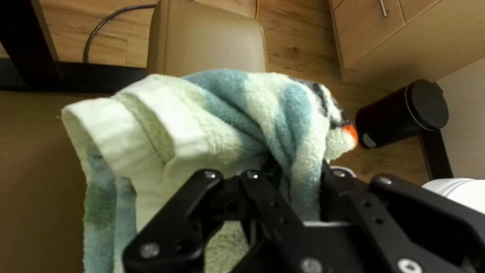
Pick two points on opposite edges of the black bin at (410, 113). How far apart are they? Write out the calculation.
Actual size ≈ 19.5 cm
Opposite edges: (393, 92), (407, 137)
Size in pixels = √((407 − 393)² + (137 − 92)²) = 47 px
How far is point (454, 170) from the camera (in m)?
1.32
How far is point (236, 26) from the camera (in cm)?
25.1
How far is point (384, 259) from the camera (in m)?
0.08
